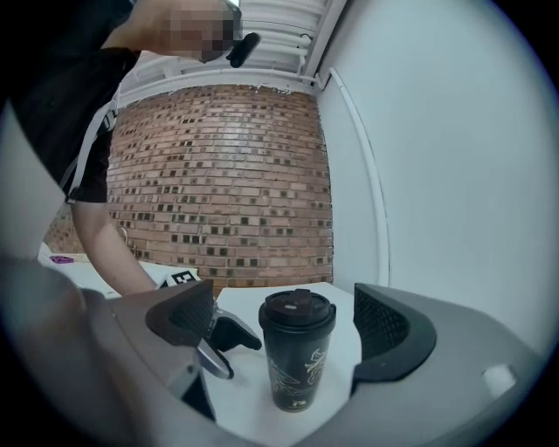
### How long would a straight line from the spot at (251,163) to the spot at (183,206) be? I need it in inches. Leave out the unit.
19.6

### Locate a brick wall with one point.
(228,183)

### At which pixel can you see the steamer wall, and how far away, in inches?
not in this picture

